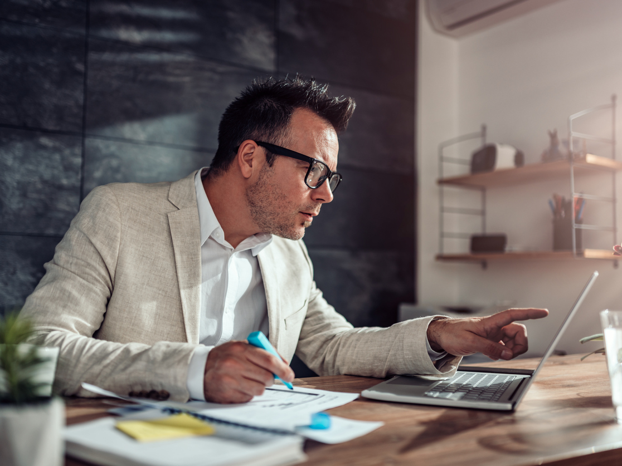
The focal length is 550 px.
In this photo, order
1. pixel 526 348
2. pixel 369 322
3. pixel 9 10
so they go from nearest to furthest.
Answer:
1. pixel 526 348
2. pixel 9 10
3. pixel 369 322

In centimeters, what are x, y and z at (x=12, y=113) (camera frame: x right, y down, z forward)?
(-127, -51, 230)

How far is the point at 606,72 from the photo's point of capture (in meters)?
2.90

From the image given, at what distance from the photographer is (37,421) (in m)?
0.48

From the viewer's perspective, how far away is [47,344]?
100 cm

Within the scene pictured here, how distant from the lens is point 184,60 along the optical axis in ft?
9.04

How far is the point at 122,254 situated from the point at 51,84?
150 cm

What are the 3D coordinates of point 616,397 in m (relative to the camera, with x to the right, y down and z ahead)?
(0.48, 0.26, 0.87)

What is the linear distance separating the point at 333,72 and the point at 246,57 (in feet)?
1.83

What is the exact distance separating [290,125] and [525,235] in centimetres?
214

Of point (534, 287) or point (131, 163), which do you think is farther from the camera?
point (534, 287)

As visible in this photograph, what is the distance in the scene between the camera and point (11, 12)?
90.6 inches

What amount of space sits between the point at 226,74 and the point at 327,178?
1568mm

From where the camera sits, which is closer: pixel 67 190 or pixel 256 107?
pixel 256 107

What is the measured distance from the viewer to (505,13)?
3.33 meters

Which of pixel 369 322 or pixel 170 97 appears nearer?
pixel 170 97

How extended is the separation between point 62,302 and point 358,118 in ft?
8.12

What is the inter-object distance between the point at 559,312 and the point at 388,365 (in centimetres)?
220

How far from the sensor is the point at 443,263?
3.65m

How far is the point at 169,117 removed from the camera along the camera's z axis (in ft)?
8.87

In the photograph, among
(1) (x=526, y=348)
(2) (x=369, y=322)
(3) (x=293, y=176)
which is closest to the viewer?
(1) (x=526, y=348)

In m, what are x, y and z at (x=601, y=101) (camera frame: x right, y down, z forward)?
(1.52, -0.69, 2.91)

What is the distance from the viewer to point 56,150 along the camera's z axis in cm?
241
